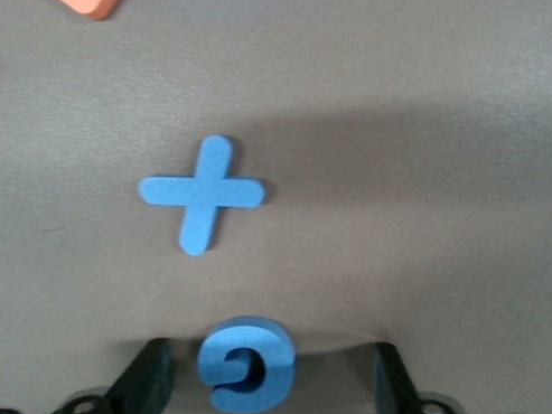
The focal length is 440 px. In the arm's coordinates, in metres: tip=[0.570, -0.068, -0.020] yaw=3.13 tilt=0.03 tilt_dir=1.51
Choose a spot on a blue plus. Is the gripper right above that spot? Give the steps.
Blue plus: pixel (203, 191)
Going straight down, the gripper lands at: (271, 371)
Offset right in the image ≈ -0.017 m
Offset up in the image ≈ 0.071 m
Image right, in the arm's axes = (cos(yaw), sin(yaw)) = (cos(3.13), sin(3.13)) = (-1.000, 0.012)
Image up, in the arm's axes = (-sin(yaw), cos(yaw)) = (-0.012, -1.000)
Move = offset right × image right + offset up × image up = -0.017 × (-1.000, 0.012) + 0.071 × (-0.012, -1.000) = (0.016, -0.071) m
Target = tip + move = (0.570, -0.068) + (0.016, -0.071) = (0.586, -0.139) m
Length of the move = √(0.016² + (-0.071)²) = 0.073 m
Lined up (within 0.02 m)? 0.073 ≥ 0.02, so no
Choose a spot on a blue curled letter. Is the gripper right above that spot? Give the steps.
Blue curled letter: pixel (248, 364)
Going straight down, the gripper lands at: (271, 371)
Offset right in the image ≈ -0.006 m
Offset up in the image ≈ 0.013 m
Image right, in the arm's axes = (cos(yaw), sin(yaw)) = (cos(3.13), sin(3.13)) = (-1.000, 0.012)
Image up, in the arm's axes = (-sin(yaw), cos(yaw)) = (-0.012, -1.000)
Move = offset right × image right + offset up × image up = -0.006 × (-1.000, 0.012) + 0.013 × (-0.012, -1.000) = (0.006, -0.013) m
Target = tip + move = (0.570, -0.068) + (0.006, -0.013) = (0.576, -0.081) m
Length of the move = √(0.006² + (-0.013)²) = 0.014 m
Lined up (within 0.02 m)? 0.014 < 0.02, so yes
